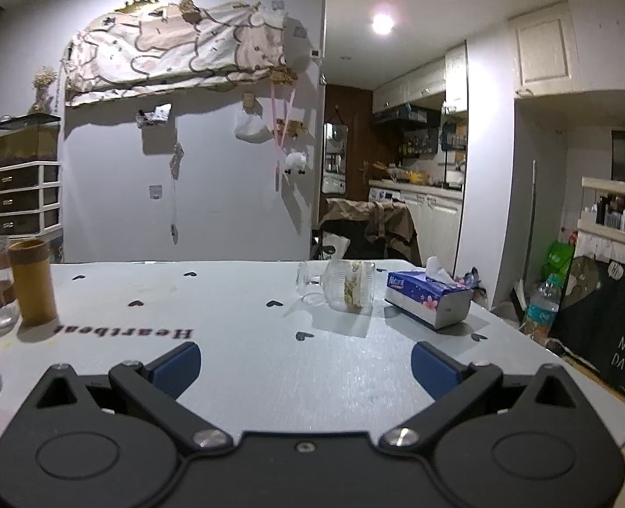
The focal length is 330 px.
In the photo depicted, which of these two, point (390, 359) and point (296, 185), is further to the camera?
point (296, 185)

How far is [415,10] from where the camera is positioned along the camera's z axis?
1473 millimetres

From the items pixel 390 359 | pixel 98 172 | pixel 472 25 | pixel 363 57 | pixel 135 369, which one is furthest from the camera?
pixel 363 57

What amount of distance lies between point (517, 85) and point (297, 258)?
1.49 metres

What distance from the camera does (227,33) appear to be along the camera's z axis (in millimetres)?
1098

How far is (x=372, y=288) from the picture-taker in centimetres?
53.7

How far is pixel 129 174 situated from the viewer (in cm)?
118.3

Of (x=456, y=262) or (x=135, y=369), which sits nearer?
(x=135, y=369)

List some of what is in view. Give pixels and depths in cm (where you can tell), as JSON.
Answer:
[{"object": "blue tissue box", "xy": [428, 299], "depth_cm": 45.3}, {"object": "clear glass cup", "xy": [347, 286]}]

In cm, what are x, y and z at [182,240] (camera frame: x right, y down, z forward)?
(-54.6, -6.0, 130.4)

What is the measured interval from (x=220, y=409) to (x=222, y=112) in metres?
1.21

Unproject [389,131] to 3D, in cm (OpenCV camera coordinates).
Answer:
(88.2, -140.6, 349.8)

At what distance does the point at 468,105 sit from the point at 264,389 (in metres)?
2.15

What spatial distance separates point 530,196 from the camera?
5.039ft

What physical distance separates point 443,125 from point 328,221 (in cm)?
214.2

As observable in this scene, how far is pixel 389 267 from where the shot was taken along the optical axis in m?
0.78

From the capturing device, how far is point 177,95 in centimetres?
114.5

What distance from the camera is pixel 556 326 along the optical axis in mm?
1249
